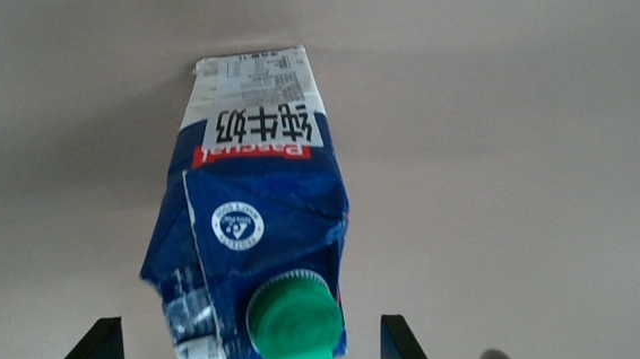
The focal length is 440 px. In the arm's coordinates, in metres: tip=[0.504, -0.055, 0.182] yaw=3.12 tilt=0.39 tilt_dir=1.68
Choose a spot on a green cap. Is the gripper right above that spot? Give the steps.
Green cap: at (294, 314)
Where the gripper would land: (252, 323)
Error right in the image ≈ 0.015 m
Error up in the image ≈ 0.022 m
Image right, in the arm's axes = (cos(yaw), sin(yaw)) = (cos(3.12), sin(3.12)) = (-1.000, 0.022)
Image up, in the arm's axes = (-sin(yaw), cos(yaw)) = (-0.022, -1.000)
Move = error right * image right + error up * image up = 0.015 * (-1.000, 0.022) + 0.022 * (-0.022, -1.000) = (-0.015, -0.022) m
New position = tip + move = (0.504, -0.055) + (-0.015, -0.022) = (0.489, -0.077) m
Length of the move = sqrt((-0.015)^2 + (-0.022)^2) = 0.027 m
Lined up (within 0.02 m)? 0.027 >= 0.02, so no
